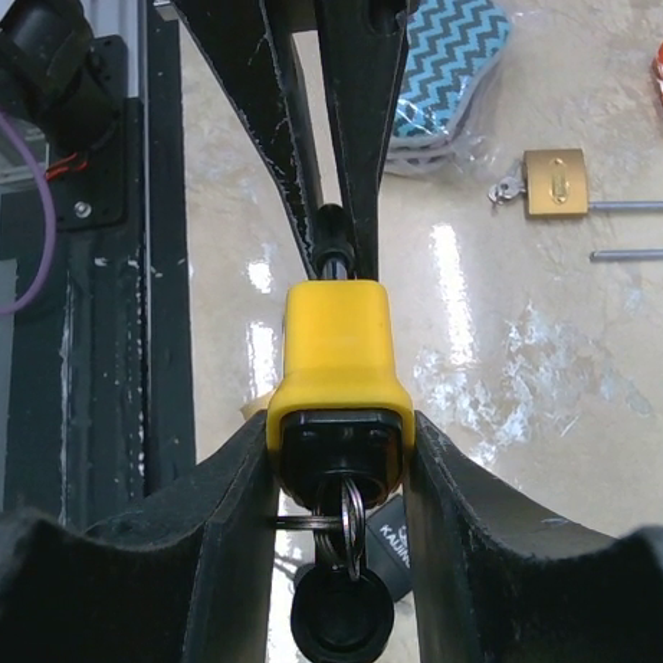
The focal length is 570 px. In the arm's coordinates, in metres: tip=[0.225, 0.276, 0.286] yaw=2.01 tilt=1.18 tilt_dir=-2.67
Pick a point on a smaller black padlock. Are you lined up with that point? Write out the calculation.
Smaller black padlock: at (341, 614)
Where the gripper would land, going straight down: (342, 421)
Error right in the image: about 0.002 m
Error up in the image: about -0.044 m
Image right, in the arm's axes = (cos(yaw), sin(yaw)) = (cos(2.01), sin(2.01)) = (-0.425, 0.905)
Image up, in the arm's axes = (-sin(yaw), cos(yaw)) = (-0.905, -0.425)
Move = error right * image right + error up * image up = 0.002 * (-0.425, 0.905) + (-0.044) * (-0.905, -0.425) = (0.039, 0.021) m
Goal = tip + move = (0.225, 0.276) + (0.039, 0.021) = (0.264, 0.297) m
Length of the move = sqrt(0.039^2 + 0.021^2) = 0.044 m
Lined up (within 0.02 m)? 0.044 >= 0.02, so no
